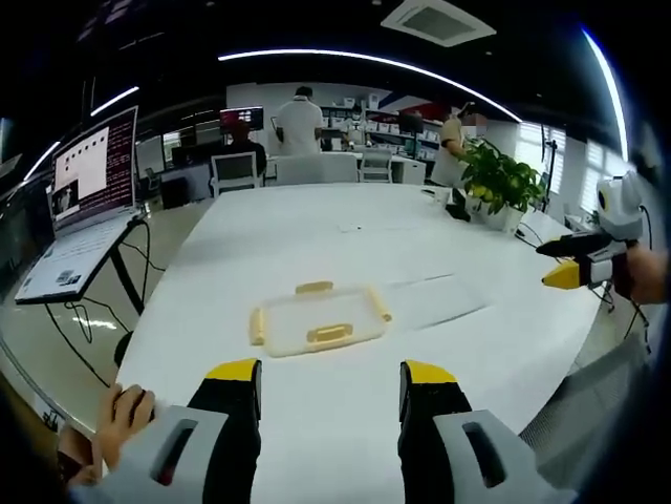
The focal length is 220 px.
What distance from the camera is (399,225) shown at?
0.645 meters

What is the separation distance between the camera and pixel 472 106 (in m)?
1.228

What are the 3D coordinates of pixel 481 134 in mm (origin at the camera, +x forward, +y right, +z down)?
(1296, 1230, -1030)

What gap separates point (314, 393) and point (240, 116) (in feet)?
11.103

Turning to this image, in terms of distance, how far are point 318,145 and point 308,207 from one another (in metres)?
2.021

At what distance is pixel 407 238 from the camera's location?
0.565 meters

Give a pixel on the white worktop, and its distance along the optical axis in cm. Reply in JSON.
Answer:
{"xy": [439, 252], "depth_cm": 51.0}

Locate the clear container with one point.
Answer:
(318, 321)

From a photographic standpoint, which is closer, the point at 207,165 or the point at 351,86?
the point at 207,165

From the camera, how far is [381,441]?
167mm

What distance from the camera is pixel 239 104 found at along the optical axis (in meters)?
4.010

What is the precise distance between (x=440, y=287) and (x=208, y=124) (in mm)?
5530

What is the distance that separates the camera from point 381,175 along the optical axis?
3052 millimetres

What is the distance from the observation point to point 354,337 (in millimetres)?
291

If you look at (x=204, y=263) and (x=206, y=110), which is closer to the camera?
(x=204, y=263)

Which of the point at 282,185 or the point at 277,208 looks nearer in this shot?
the point at 277,208

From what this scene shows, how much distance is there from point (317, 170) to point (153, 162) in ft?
15.546

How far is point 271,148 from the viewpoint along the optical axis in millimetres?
2517

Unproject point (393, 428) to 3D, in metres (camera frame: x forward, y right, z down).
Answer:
(0.179, 0.065, 0.179)
